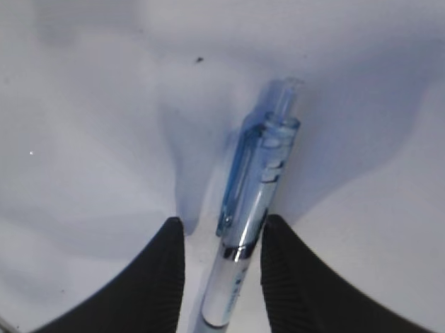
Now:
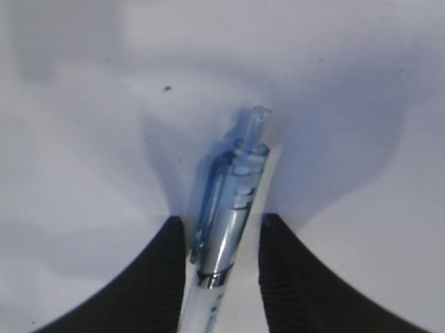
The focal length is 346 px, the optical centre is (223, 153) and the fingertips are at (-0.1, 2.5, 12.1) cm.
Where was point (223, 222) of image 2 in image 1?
[251, 195]
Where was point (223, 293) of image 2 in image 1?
[247, 266]
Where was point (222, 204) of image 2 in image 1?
[250, 177]
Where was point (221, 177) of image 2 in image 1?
[250, 150]
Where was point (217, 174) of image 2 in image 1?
[246, 147]
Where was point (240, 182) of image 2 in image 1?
[269, 155]
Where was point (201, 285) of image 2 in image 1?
[226, 258]
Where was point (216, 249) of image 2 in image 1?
[242, 223]
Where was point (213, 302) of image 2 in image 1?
[238, 274]
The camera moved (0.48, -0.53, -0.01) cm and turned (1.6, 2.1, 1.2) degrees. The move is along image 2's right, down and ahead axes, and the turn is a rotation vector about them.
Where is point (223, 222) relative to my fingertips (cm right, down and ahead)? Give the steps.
In image 1: (251, 195)
Lens distortion: small
Without the rotation = (251, 195) rotated by (-1.6, -2.1, -1.2) degrees = (239, 204)
Parallax in y = 204 − 222 = -18 px
Pixels from centre = 204 − 153 = 51 px
Depth = (focal length × move down − pixels from centre × move ahead) / parallax = (346 × (-0.53) − 51 × (-0.01)) / (-18) = (-183.38 − (-0.51)) / (-18) = -182.87 / (-18) = 10.2 cm
Right of the camera = (x − centre x) × depth / focal length = (223 − 223) × 10.2 / 346 = 0.0 cm
Down from the camera = (y − centre y) × depth / focal length = (222 − 153) × 10.2 / 346 = 2.0 cm
From the fingertips = (right, down, depth) − fingertips = (0.0, 2.0, 10.2) − (-0.1, 2.5, 12.1) = (0.1, -0.5, -1.9) cm
Between the fingers? maybe
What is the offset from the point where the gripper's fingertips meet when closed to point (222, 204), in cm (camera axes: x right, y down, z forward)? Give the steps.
In image 1: (250, 177)
Lens distortion: small
Without the rotation = (250, 177) rotated by (-1.6, -2.1, -1.2) degrees = (238, 186)
Parallax in y = 186 − 204 = -18 px
Pixels from centre = 186 − 153 = 33 px
Depth = (focal length × move down − pixels from centre × move ahead) / parallax = (346 × (-0.53) − 33 × (-0.01)) / (-18) = (-183.38 − (-0.33)) / (-18) = -183.05 / (-18) = 10.2 cm
Right of the camera = (x − centre x) × depth / focal length = (222 − 223) × 10.2 / 346 = 0.0 cm
Down from the camera = (y − centre y) × depth / focal length = (204 − 153) × 10.2 / 346 = 1.5 cm
From the fingertips = (right, down, depth) − fingertips = (0.0, 1.5, 10.2) − (-0.1, 2.5, 12.1) = (0.1, -1.0, -1.9) cm
Between the fingers? maybe
